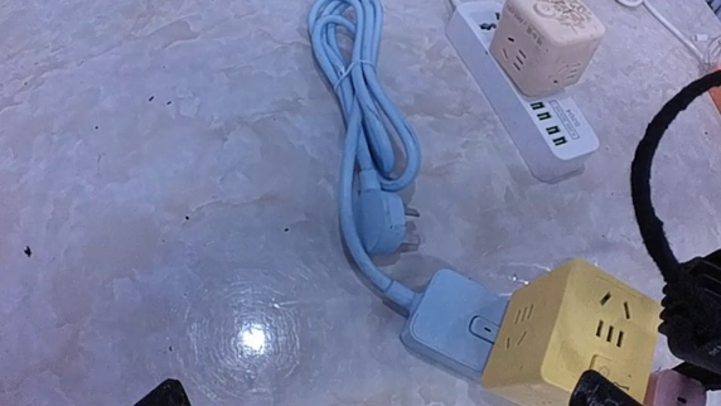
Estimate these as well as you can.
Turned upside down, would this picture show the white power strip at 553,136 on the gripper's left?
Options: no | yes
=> yes
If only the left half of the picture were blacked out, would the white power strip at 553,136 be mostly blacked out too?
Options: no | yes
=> no
